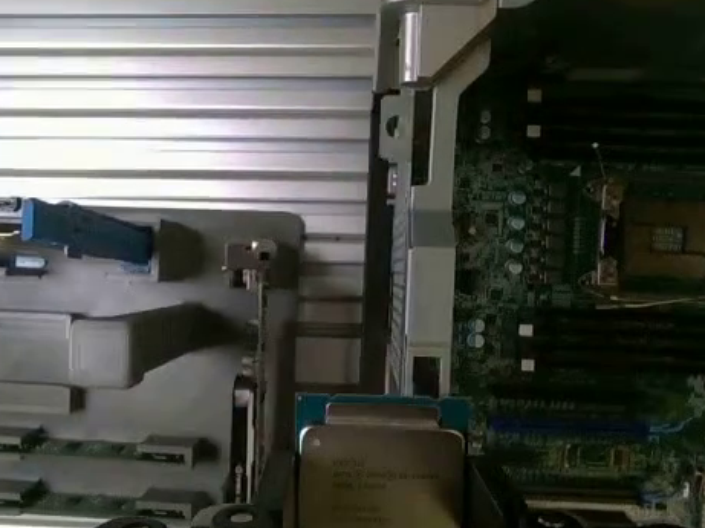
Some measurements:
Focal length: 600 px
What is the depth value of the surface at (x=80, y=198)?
Somewhere near 0.397 meters.
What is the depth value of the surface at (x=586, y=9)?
Somewhere near 0.266 meters.
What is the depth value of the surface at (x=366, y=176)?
Somewhere near 0.394 meters.
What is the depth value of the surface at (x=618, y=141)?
Somewhere near 0.370 meters.
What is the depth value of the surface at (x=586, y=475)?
Somewhere near 0.368 meters.
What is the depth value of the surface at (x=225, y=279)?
Somewhere near 0.384 meters.
